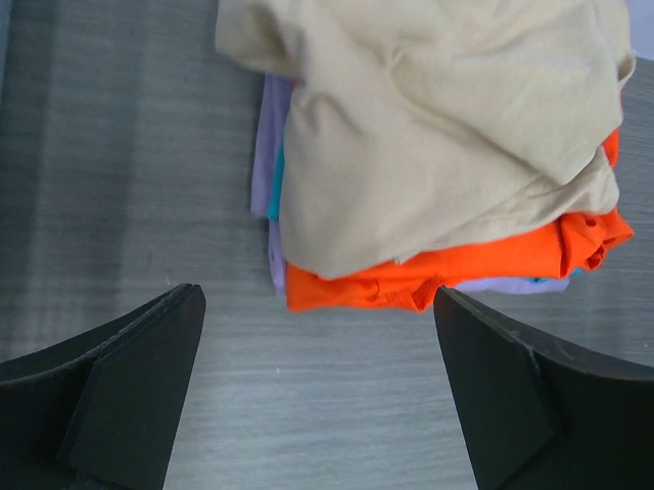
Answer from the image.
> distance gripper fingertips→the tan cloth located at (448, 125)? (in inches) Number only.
4.9
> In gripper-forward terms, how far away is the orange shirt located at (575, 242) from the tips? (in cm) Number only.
8.8
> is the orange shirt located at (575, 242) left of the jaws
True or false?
False
